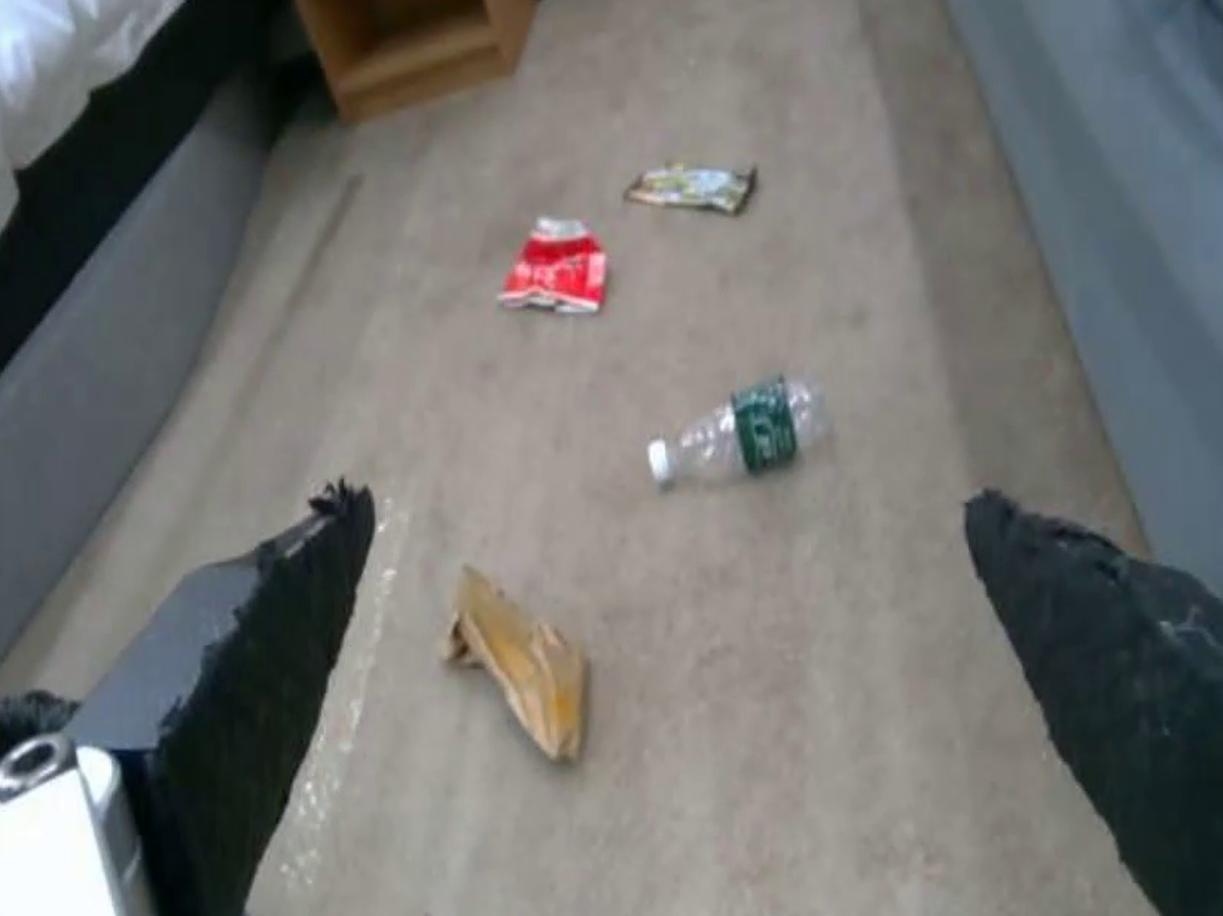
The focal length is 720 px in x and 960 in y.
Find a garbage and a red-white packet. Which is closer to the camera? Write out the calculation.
Garbage: at (539, 668), depth ≈ 62.5 cm
Red-white packet: at (560, 274), depth ≈ 99.5 cm
Compare the depths: 62.5 < 99.5
Answer: garbage
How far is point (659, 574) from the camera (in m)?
0.701
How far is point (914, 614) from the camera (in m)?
0.605
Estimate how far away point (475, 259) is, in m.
1.126
